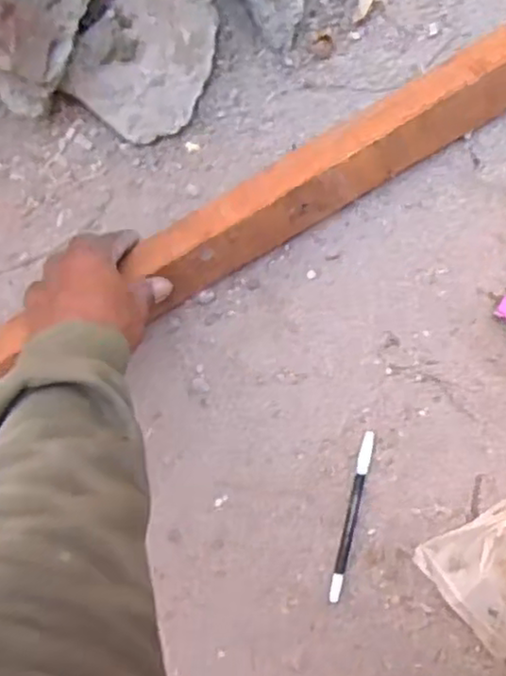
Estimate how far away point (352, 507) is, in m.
0.589
